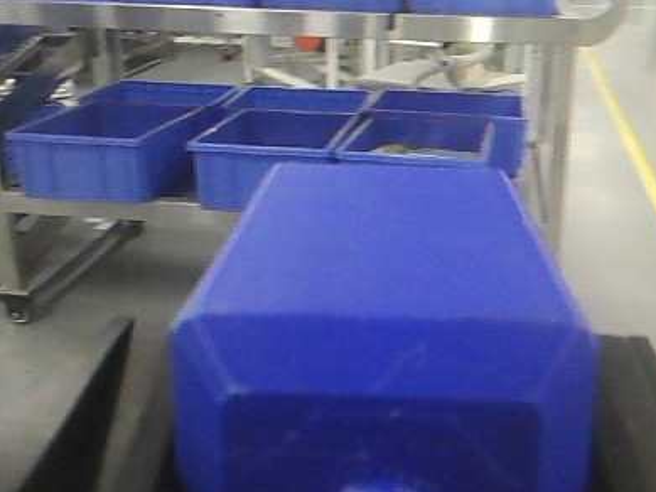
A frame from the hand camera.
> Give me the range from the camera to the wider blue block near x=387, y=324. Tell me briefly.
It's 8 cm away.
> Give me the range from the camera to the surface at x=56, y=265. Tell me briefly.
It's 245 cm away.
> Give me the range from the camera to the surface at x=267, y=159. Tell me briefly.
It's 195 cm away.
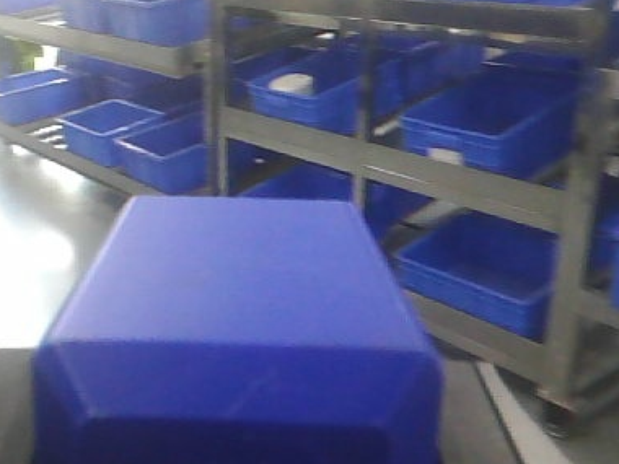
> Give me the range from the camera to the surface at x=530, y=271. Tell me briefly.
It's 223 cm away.
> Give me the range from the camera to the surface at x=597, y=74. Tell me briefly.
It's 174 cm away.
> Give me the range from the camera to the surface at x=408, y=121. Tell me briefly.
It's 209 cm away.
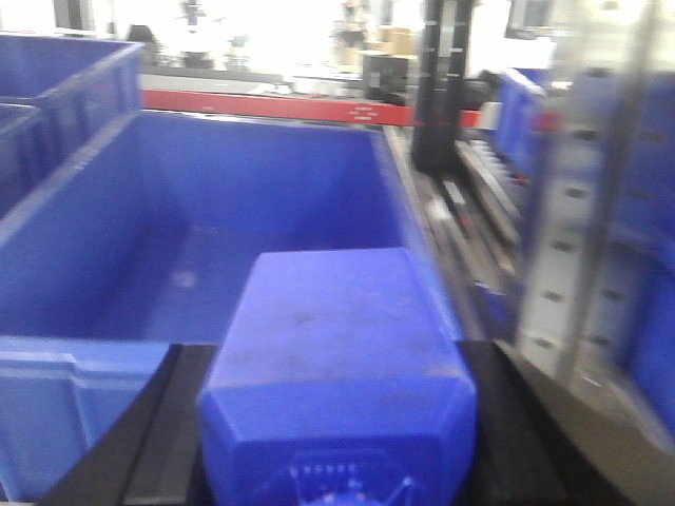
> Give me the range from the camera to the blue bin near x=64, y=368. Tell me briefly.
It's 32 cm away.
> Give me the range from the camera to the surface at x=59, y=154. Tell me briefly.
It's 77 cm away.
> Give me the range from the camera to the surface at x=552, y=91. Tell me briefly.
It's 43 cm away.
